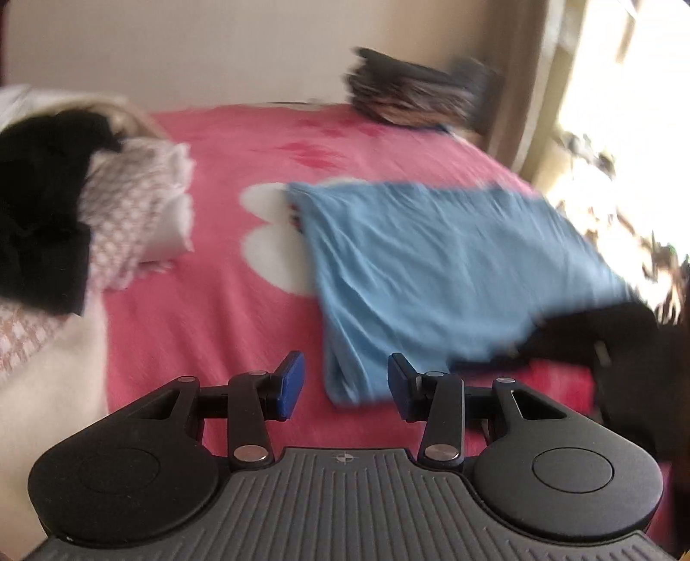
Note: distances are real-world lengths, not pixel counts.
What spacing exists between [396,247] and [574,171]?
83.05 inches

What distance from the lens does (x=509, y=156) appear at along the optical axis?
150.4 cm

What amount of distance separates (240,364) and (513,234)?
364 millimetres

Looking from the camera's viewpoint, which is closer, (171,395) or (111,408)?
(171,395)

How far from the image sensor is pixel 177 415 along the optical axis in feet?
0.228

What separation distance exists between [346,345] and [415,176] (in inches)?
14.07

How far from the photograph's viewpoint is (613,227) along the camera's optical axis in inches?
74.86

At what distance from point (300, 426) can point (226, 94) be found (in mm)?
1510

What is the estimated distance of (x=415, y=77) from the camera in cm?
58.5

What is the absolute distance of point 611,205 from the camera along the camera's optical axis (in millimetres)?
1678

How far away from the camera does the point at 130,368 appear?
0.180m

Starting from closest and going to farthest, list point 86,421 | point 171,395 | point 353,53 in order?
point 171,395 → point 86,421 → point 353,53

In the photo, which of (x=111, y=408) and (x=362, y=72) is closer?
(x=111, y=408)

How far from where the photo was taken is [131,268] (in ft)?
0.746

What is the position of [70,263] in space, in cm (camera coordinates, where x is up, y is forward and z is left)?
(1.2, 13.7, 15.9)

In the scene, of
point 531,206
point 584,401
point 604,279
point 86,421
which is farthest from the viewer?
point 531,206

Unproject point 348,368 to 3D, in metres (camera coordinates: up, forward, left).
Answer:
(-0.055, 0.207, -0.002)

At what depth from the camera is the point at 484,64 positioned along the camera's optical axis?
1.293m

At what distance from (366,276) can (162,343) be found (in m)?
0.177

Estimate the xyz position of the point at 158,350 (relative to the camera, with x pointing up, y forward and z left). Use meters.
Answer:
(-0.046, 0.196, 0.131)

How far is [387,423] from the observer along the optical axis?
19.3 cm

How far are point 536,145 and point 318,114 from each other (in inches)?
62.53

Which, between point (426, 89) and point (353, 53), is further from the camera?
point (353, 53)
